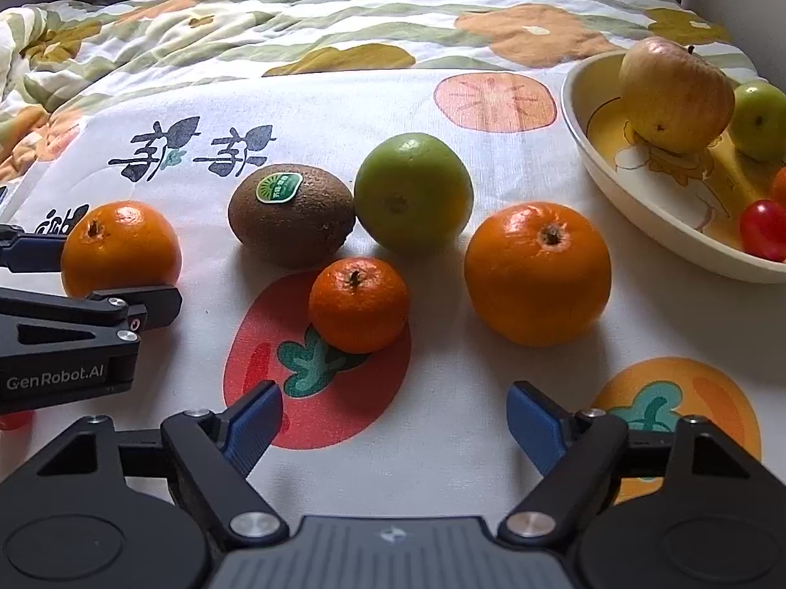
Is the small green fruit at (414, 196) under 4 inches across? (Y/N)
Y.
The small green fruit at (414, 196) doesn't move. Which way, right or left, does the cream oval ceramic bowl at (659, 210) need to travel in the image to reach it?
Left.
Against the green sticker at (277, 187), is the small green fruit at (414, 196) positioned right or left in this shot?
Right.
